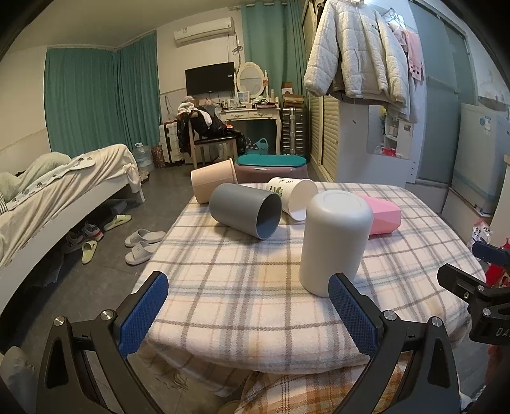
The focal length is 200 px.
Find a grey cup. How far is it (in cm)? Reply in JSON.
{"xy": [250, 210], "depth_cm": 26.7}
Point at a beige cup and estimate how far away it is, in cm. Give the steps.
Position in the image: (206, 178)
Edge pixels: (193, 188), (235, 175)
Size in pixels = sqrt((235 - 193)^2 + (188 - 175)^2) = 44 px
Actual size ≈ 8.8 cm
Distance from the camera = focal length * actual size / size in pixels = 200 * 8.8 / 44 = 40.0 cm
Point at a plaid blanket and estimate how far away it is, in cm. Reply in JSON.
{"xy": [238, 312], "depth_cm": 19.0}
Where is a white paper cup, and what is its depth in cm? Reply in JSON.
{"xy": [296, 193], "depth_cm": 30.9}
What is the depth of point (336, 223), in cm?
15.4
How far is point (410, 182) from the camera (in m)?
1.130
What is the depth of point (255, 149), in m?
1.953
